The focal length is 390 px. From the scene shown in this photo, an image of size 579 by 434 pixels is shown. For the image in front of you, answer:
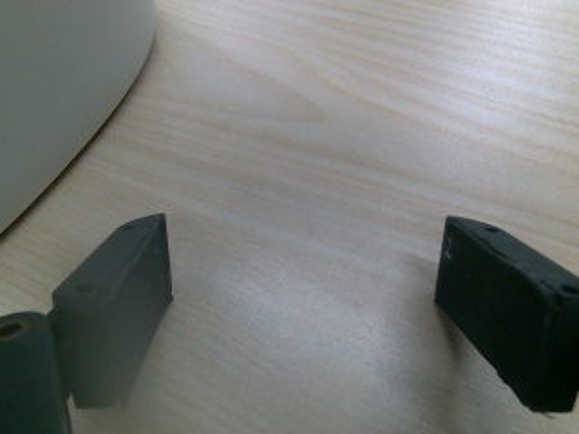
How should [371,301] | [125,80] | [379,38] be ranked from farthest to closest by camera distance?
[379,38], [125,80], [371,301]

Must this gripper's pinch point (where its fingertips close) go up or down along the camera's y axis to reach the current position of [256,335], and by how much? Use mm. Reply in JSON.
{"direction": "down", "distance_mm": 25}

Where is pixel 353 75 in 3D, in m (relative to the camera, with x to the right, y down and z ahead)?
(0.024, -0.054, 0.151)

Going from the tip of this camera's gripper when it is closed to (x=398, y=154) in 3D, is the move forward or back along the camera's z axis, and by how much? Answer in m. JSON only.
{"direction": "forward", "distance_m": 0.022}

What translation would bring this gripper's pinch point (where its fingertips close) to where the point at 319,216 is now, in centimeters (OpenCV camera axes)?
(0.6, -0.7, 1.0)

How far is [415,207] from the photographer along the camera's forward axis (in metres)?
0.12

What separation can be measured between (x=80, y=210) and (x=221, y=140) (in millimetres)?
51

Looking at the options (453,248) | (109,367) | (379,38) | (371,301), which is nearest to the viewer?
(109,367)

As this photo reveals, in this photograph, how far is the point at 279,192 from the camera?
0.412 ft

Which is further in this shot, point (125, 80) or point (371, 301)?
point (125, 80)

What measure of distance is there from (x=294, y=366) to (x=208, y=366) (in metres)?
0.02

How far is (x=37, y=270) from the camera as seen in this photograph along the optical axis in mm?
110

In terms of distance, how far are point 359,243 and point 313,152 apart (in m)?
0.04

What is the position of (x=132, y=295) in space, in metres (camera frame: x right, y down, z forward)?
(-0.029, 0.015, 0.071)

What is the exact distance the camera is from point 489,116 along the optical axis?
14.4cm

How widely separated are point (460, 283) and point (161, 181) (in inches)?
3.59

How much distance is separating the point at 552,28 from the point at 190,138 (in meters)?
0.16

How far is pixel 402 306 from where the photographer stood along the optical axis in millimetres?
110

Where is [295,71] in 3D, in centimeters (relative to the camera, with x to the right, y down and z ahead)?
(0.2, -5.6, 15.1)

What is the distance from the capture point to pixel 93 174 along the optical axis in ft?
0.41

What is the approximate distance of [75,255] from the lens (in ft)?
0.37

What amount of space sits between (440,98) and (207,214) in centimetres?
9.5

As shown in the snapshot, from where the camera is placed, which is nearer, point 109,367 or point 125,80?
point 109,367

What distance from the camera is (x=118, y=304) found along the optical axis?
65mm

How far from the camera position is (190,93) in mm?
143

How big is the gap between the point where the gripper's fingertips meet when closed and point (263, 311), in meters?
0.02
